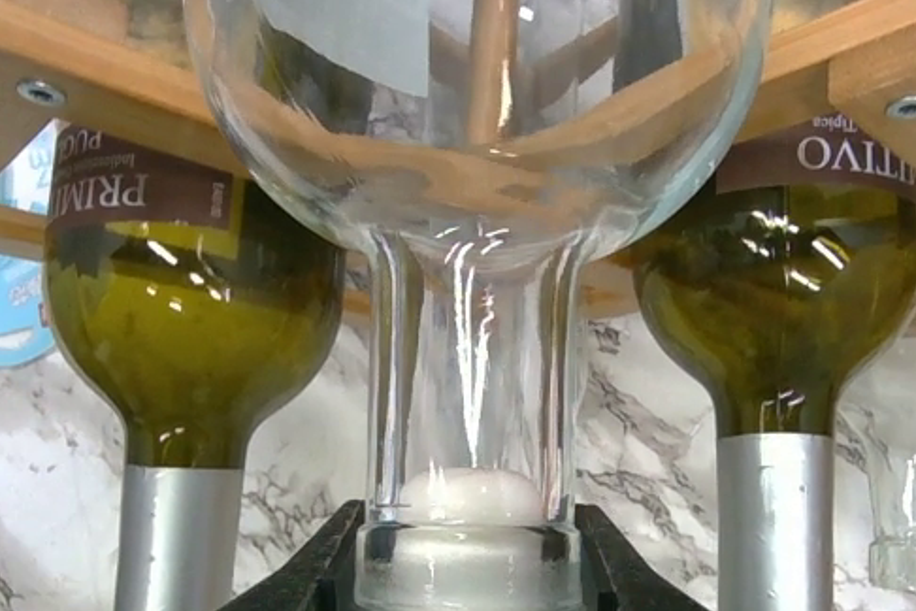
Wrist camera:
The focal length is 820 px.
Would shoving the brown label located at <119, 183> rightward bring it closer to the middle of the picture?

yes

In an image editor, if I drag the brown label located at <119, 183> horizontally until it overlaps the gripper, which direction, right or left, do I drag?

right

